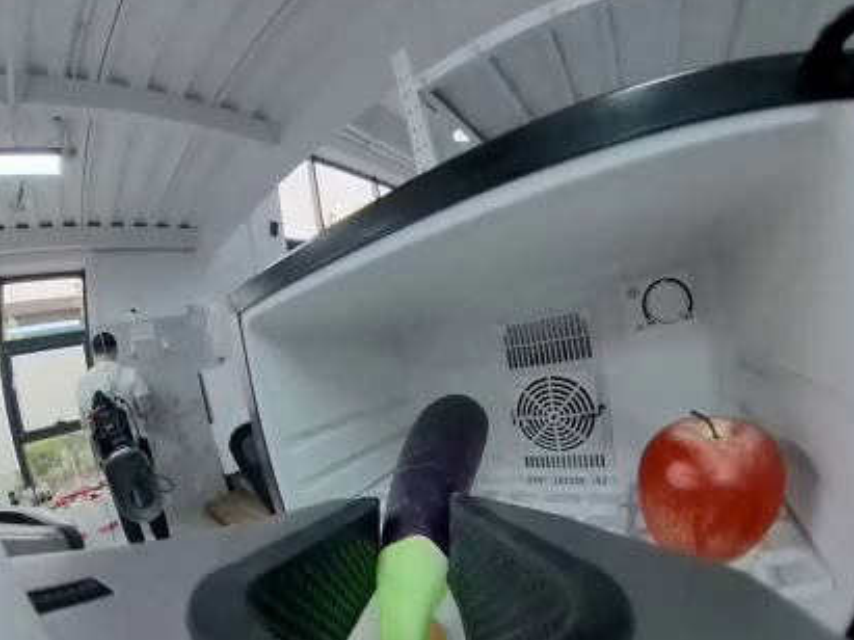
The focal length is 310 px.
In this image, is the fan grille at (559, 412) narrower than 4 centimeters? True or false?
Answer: false
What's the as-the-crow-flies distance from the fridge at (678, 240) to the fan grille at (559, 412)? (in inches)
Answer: 7.5 inches
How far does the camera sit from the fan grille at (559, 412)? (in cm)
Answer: 29.4 centimeters
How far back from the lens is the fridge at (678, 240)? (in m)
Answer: 0.170 meters
